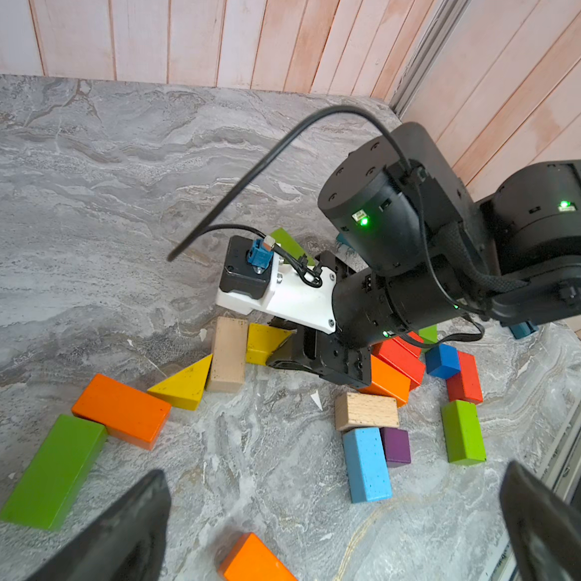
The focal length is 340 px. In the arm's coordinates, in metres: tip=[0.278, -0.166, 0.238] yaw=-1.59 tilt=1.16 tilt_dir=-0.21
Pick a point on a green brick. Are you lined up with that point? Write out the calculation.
Green brick: at (54, 473)
Where the gripper would land if lowered straight down: (220, 531)
Offset right in the picture ~ -0.114 m
Offset up in the picture ~ 0.025 m
Picture right, in the arm's axes = (cos(yaw), sin(yaw)) = (cos(-1.59), sin(-1.59)) = (-0.019, -1.000)
Picture up, in the arm's axes = (-sin(yaw), cos(yaw)) = (1.000, -0.019)
Move = offset right * picture right + offset up * picture up = -0.114 * (-0.019, -1.000) + 0.025 * (1.000, -0.019) = (0.027, 0.114) m
Target = tip + move = (0.278, -0.166) + (0.027, 0.114) = (0.305, -0.052) m
Distance to move = sqrt(0.027**2 + 0.114**2) = 0.117 m
Lined up (within 0.02 m)? 0.117 >= 0.02, so no
